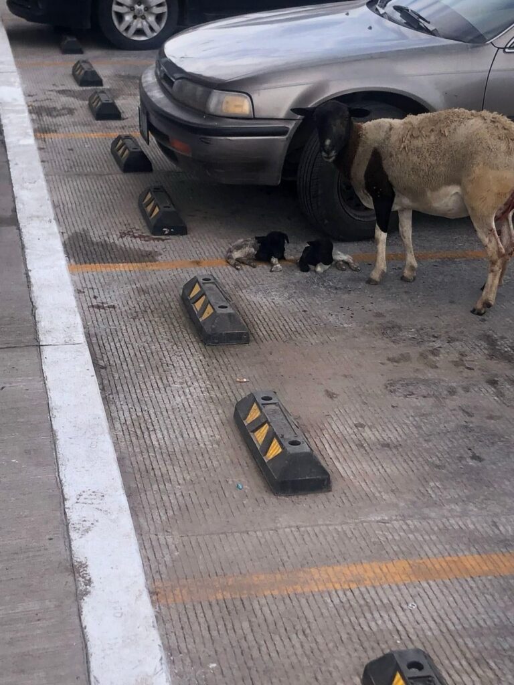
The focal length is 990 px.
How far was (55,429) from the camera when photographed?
484 centimetres

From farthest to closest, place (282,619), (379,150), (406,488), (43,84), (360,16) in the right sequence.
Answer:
(43,84) > (360,16) > (379,150) > (406,488) > (282,619)

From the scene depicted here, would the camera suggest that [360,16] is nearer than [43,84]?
Yes

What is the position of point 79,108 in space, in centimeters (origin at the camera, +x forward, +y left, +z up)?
(1042, 186, 246)

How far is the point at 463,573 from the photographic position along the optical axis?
4.00 meters

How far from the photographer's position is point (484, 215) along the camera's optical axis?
608 centimetres

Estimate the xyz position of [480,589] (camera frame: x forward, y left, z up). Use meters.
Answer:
(3.92, -0.88, -0.98)

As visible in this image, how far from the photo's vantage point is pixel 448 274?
274 inches

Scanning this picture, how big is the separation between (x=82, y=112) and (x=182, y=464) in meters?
6.51

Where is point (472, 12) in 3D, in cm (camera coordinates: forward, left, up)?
(732, -159, 243)

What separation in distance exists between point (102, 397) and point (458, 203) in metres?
2.60

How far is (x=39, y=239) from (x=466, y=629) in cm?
448

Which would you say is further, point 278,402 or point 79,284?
point 79,284

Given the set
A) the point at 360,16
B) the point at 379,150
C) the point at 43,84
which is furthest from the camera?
the point at 43,84

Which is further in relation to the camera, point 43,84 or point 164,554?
point 43,84

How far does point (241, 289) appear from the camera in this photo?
657cm

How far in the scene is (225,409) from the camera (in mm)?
5125

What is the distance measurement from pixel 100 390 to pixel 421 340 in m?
1.98

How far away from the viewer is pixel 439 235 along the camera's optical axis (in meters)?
7.65

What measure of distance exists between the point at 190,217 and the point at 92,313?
74.7 inches

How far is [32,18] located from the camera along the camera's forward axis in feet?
40.9

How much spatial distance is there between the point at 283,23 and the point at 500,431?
4.26 meters

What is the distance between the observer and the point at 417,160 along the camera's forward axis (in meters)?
6.17
